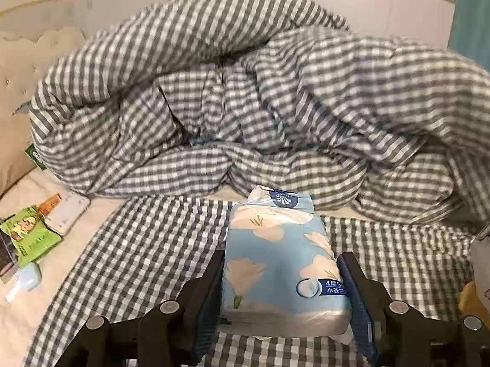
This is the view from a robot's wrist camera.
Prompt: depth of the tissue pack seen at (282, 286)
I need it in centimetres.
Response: 10 centimetres.

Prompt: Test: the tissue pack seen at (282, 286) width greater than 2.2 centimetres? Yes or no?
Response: Yes.

